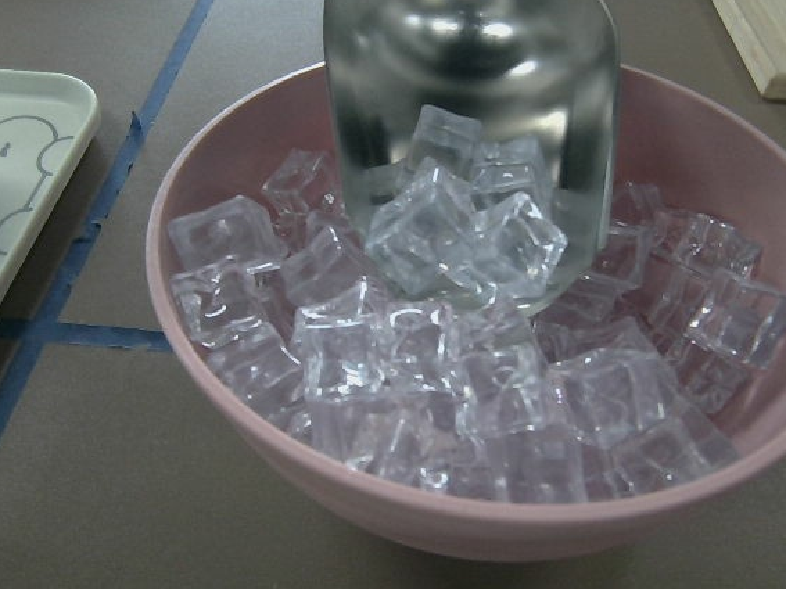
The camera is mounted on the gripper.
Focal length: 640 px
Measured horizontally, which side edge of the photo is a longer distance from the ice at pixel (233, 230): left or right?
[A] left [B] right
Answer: B
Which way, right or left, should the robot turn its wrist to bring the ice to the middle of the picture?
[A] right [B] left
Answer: B
